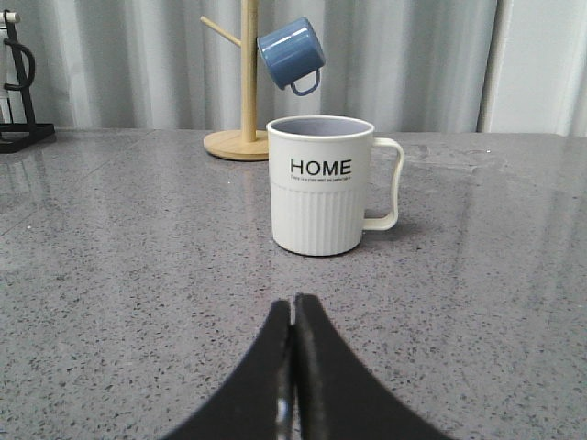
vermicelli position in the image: No vermicelli in this image.
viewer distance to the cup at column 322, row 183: 317 millimetres.
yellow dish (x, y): Not visible.
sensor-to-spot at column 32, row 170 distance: 543 millimetres.
